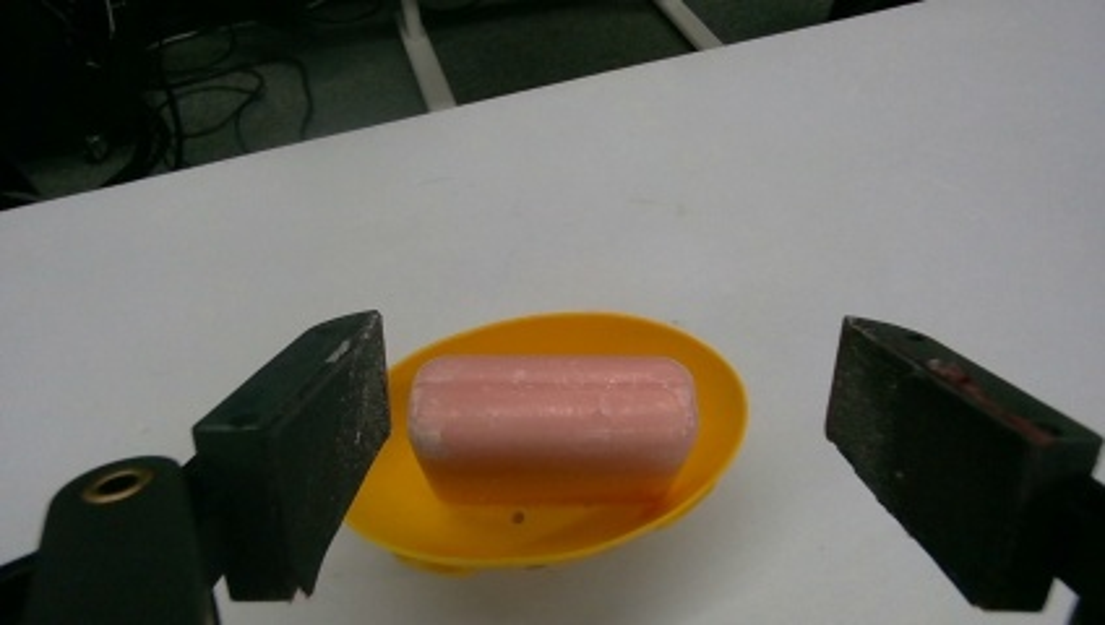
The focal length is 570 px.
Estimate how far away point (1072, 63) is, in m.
0.379
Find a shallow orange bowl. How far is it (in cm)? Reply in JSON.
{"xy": [446, 537], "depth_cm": 17.5}
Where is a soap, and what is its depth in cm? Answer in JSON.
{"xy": [535, 428], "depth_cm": 14.5}
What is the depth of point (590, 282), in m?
0.268
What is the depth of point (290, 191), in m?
0.296
